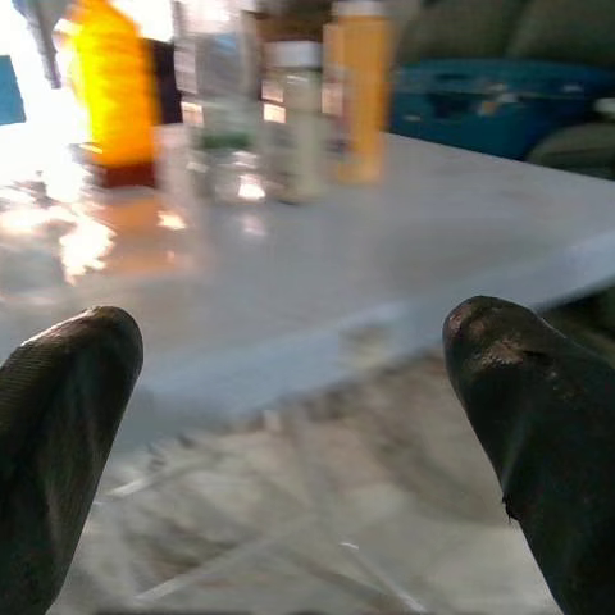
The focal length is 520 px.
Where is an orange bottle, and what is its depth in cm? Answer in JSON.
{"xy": [112, 71], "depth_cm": 39.4}
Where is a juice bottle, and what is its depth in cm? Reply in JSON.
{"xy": [356, 82], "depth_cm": 49.6}
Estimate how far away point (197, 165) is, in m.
0.483
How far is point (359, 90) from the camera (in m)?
0.498
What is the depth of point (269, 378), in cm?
28.0
